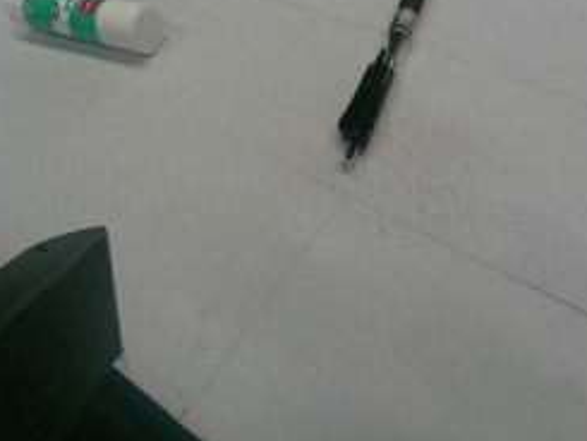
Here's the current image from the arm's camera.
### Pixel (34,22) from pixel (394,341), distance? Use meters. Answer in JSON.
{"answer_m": 0.272}

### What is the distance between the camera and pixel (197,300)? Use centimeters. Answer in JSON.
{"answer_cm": 21.3}

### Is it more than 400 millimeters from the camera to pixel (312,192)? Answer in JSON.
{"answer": false}

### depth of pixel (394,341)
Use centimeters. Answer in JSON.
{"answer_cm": 18.8}

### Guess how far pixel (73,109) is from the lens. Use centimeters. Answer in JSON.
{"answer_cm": 28.5}

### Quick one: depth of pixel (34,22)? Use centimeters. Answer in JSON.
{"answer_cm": 30.8}

